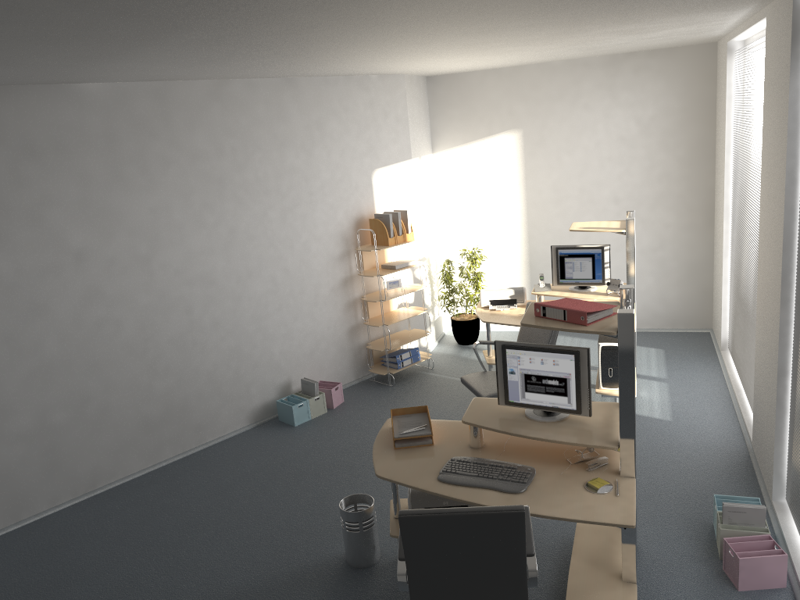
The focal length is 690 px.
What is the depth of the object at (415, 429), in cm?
396.3
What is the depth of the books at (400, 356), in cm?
710.6
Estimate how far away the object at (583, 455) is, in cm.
358.9
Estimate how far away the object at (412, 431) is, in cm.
393.8
